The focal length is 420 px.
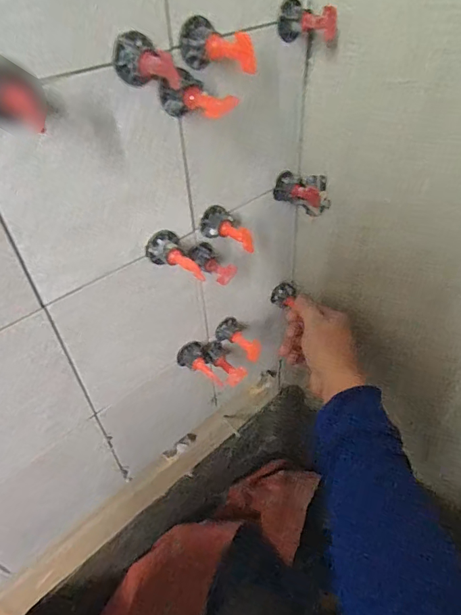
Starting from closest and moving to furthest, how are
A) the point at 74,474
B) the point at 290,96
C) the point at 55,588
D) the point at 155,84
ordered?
the point at 155,84
the point at 290,96
the point at 74,474
the point at 55,588

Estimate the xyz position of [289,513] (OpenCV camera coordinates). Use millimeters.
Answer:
(99, 346, 699)

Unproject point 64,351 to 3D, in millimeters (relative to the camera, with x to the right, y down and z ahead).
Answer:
(-146, 38, 366)

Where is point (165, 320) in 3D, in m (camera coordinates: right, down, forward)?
(-0.067, 0.013, 0.433)

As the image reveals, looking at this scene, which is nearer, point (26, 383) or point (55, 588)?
point (26, 383)

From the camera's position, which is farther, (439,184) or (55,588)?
(55,588)

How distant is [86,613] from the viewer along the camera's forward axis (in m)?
0.633

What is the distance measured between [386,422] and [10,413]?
0.336 metres

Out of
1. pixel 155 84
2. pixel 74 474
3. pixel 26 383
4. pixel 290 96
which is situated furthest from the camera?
pixel 74 474

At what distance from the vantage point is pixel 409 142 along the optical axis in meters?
0.370

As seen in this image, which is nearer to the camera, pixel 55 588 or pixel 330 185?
pixel 330 185

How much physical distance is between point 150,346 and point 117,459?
0.159 meters

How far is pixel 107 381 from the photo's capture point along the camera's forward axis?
1.379 ft

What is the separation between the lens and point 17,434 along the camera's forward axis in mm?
371

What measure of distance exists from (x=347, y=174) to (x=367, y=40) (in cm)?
11.7

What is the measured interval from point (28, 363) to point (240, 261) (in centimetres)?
24.1

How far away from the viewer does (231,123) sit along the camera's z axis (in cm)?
36.6

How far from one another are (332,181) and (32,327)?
0.328 meters

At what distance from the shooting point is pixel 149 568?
0.693 meters

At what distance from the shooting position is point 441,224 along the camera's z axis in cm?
38.2

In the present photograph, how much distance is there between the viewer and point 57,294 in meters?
0.332

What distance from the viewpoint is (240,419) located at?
67.1 centimetres

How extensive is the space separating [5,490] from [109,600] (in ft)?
1.311
